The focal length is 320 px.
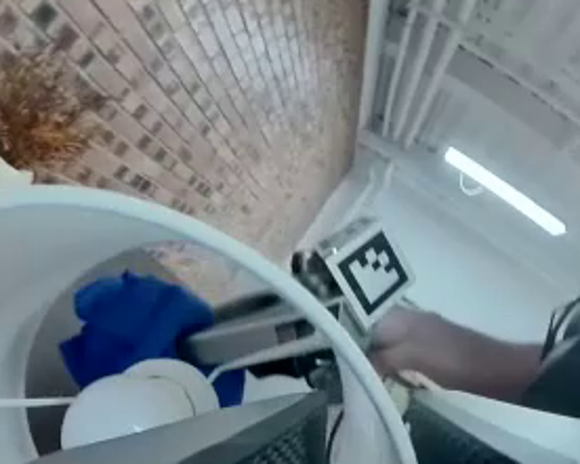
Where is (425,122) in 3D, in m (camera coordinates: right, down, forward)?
(1.396, -1.168, 3.024)

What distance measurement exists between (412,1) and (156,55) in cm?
150.9

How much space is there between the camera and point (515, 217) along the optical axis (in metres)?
2.833

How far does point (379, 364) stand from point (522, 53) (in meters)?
2.273

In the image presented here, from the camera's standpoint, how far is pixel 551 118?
176.6 cm

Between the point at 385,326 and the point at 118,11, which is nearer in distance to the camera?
the point at 385,326

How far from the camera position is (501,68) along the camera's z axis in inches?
65.69

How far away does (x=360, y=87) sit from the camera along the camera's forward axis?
2.388m

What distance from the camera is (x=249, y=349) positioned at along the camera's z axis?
0.227 m

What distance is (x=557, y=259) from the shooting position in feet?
8.975

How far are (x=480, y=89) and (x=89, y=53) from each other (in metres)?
2.310

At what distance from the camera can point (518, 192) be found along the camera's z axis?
2.145m

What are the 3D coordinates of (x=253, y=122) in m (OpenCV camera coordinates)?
(-0.183, -0.513, 1.472)

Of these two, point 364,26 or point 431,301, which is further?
point 431,301

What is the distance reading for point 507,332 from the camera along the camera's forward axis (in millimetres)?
3141

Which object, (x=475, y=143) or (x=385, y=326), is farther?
(x=475, y=143)

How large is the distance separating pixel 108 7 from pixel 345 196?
326.7cm

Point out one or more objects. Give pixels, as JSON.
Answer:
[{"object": "cloth", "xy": [131, 313]}]
